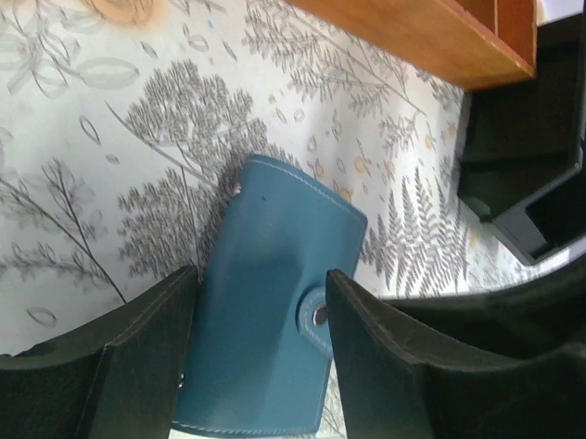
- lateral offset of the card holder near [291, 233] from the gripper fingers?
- Right by 1.3 cm
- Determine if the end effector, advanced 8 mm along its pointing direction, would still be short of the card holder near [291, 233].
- Yep
